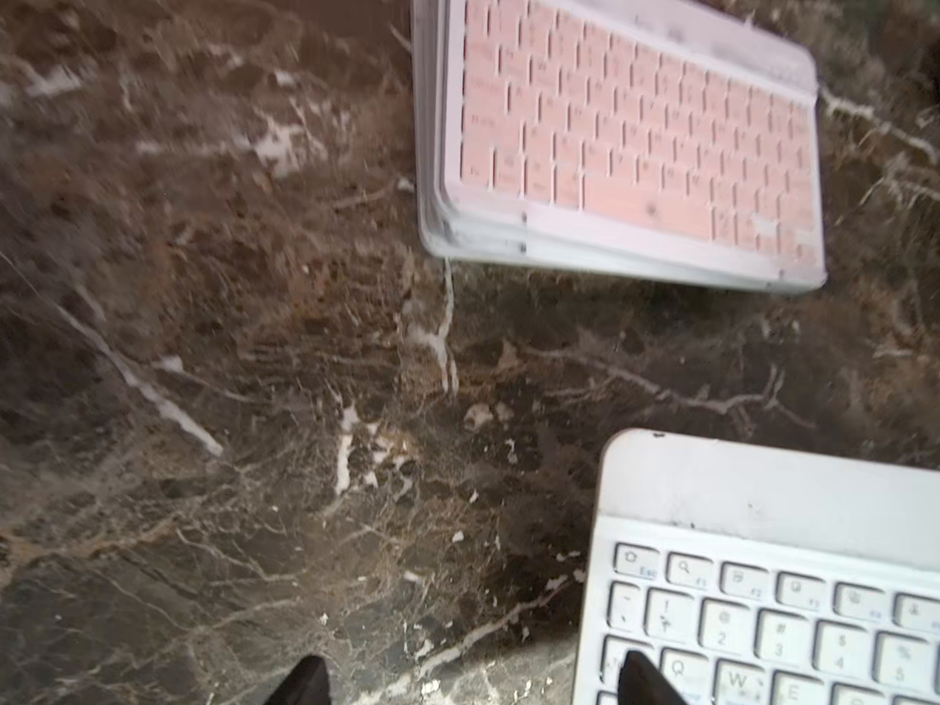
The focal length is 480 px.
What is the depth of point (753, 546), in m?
0.151
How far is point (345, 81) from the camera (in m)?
0.250
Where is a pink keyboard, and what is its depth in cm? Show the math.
Location: (606, 129)
Edges: (622, 222), (661, 53)
Span in pixels = √((661 − 622)² + (222 − 53)²) = 173 px
True span ≈ 9.4 cm
Distance = focal length × true span / span in pixels = 480 × 9.4 / 173 = 26.1 cm
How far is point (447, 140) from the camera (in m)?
0.213
